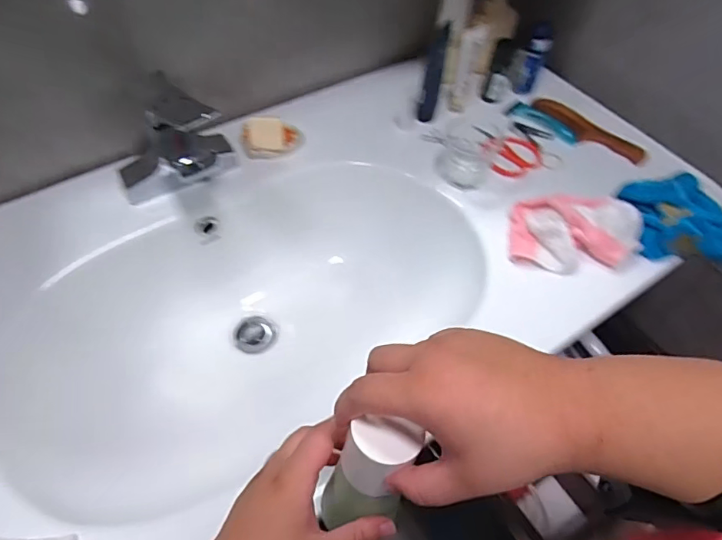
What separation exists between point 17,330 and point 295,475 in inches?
15.85

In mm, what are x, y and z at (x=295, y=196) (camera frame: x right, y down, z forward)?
(-91, -101, 689)

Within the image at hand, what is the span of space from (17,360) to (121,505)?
0.703ft

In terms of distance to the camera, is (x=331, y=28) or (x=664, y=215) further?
(x=331, y=28)

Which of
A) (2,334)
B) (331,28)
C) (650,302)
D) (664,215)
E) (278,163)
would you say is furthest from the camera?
(650,302)

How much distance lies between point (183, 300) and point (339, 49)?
446mm

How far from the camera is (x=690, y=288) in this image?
794 mm

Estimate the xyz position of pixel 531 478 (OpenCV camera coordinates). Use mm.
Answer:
(78, 96, 229)

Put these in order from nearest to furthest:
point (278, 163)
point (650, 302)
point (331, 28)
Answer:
point (278, 163)
point (331, 28)
point (650, 302)

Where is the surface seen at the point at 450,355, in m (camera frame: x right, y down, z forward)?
(0.045, 0.043, 0.250)

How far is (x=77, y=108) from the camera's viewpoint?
24.71 inches

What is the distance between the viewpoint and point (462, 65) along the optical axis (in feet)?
2.265

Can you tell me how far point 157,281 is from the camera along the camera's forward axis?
639 millimetres

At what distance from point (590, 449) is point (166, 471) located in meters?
0.577

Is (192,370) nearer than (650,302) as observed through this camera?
Yes

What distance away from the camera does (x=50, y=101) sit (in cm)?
60.4

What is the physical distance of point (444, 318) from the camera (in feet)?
2.340

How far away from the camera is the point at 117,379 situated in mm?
612

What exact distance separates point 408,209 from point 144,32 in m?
0.403

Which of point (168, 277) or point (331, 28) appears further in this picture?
point (331, 28)

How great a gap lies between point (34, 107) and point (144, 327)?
11.55 inches

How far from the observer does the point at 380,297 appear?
2.415ft

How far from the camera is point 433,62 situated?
0.672 m
